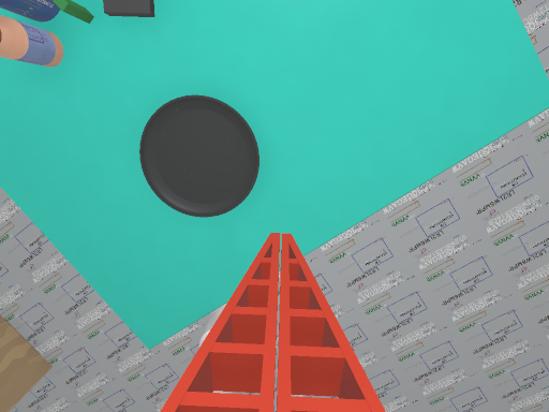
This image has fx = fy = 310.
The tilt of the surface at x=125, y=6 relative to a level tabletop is 1°.
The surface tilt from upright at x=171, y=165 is 90°.
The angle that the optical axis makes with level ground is 74°.
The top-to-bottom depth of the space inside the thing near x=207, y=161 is 0.4 inches.
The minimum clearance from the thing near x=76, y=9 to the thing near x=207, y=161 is 5.5 inches.
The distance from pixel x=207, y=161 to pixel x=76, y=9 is 9.4 inches.
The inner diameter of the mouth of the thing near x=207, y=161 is 6.6 inches.
